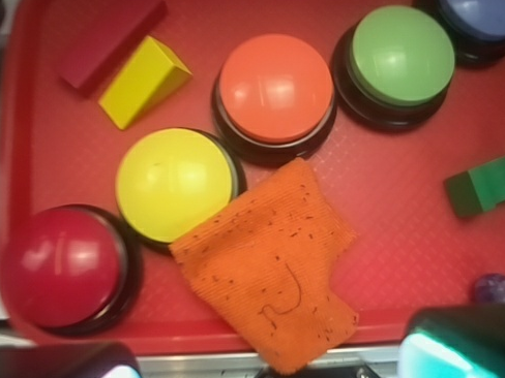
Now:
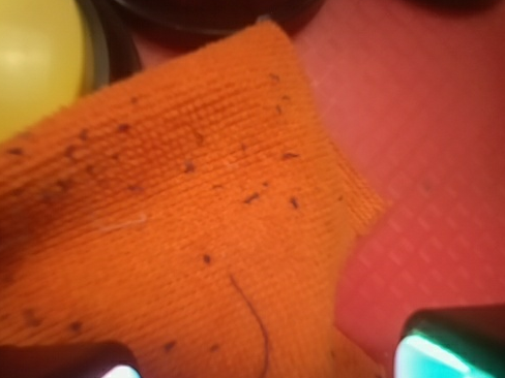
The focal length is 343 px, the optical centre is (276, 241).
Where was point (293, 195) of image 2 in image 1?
[310, 233]
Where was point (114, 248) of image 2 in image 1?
[244, 254]
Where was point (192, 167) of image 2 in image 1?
[271, 223]
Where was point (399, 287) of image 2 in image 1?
[367, 275]
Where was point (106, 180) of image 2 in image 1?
[242, 229]
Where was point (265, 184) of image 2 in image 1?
[299, 229]
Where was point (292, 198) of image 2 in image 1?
[310, 234]
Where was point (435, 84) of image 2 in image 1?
[386, 172]
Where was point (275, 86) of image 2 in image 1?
[303, 189]
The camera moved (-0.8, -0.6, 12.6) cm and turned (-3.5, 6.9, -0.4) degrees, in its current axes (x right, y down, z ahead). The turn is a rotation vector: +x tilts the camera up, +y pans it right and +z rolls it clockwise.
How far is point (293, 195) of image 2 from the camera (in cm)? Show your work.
In image 1: (310, 233)
Lens distortion: small
With the camera's turn undone = (310, 233) rotated by (3.5, -6.9, 0.4) degrees = (269, 212)
Shift in x = 269 − 293 = -24 px
Pixels from centre = 269 − 276 = -7 px
Depth = (focal length × move right − pixels from centre × move ahead) / shift = (343 × (-0.8) − (-7) × 12.6) / (-24) = (-274.4 − (-88.2)) / (-24) = -186.2 / (-24) = 7.8 cm
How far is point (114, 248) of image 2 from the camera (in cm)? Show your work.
In image 1: (244, 254)
Lens distortion: small
With the camera's turn undone = (244, 254) rotated by (3.5, -6.9, 0.4) degrees = (202, 233)
Shift in x = 202 − 114 = 88 px
Pixels from centre = 202 − 276 = -74 px
Depth = (focal length × move right − pixels from centre × move ahead) / shift = (343 × (-0.8) − (-74) × 12.6) / 88 = (-274.4 − (-932.4)) / 88 = 658 / 88 = 7.5 cm
